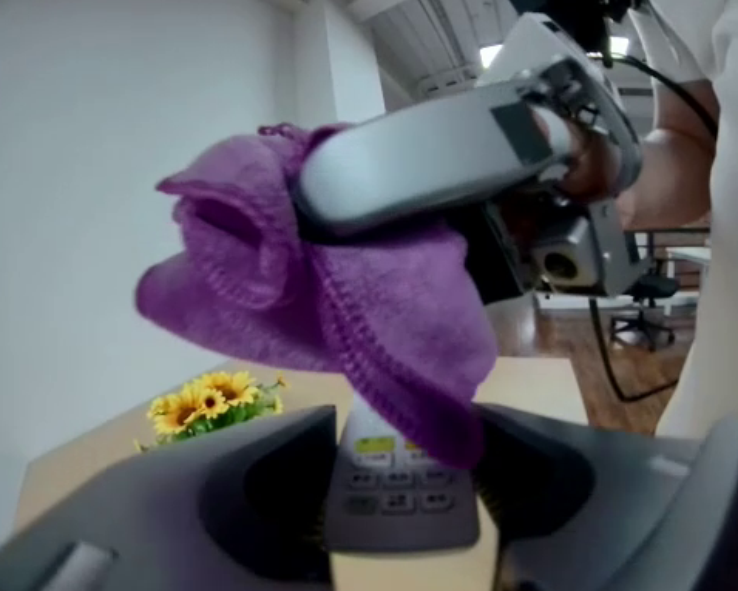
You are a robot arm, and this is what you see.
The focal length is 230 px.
> Compared to the grey-white remote control at (400, 485), how much farther from the lens is the point at (241, 326)? I need it in cm.
Roughly 2 cm.
> Compared to the cloth at (317, 289), how much farther from the lens is the point at (334, 87)? I need it in cm.
Roughly 75 cm.
> Compared to the point at (264, 178), how much farther from the lens is the point at (524, 286)? I need it in cm.
Roughly 7 cm.
> Compared to the point at (306, 327), how much farther from the lens is the point at (312, 388)? I need it in cm.
Roughly 44 cm.
